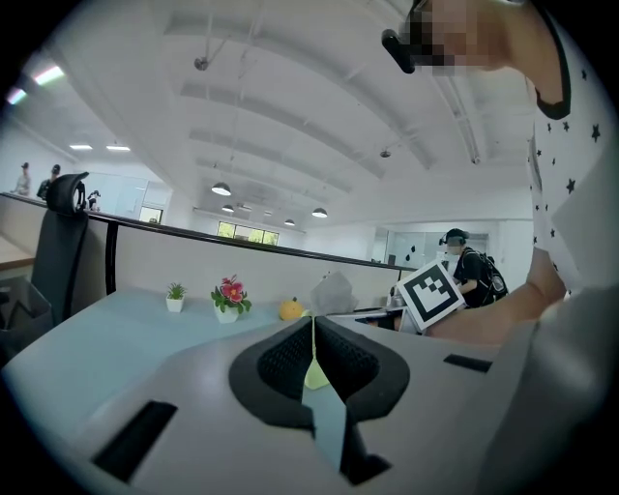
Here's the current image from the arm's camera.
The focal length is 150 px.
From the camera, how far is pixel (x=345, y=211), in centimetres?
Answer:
~538.0 cm
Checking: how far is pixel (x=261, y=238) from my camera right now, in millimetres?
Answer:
~5732 mm
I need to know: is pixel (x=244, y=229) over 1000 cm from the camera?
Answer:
nope
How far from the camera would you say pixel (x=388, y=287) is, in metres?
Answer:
~1.077 m
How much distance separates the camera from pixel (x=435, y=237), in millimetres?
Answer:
~3982 mm
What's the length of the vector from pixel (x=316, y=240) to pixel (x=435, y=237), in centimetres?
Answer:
~437.0 cm
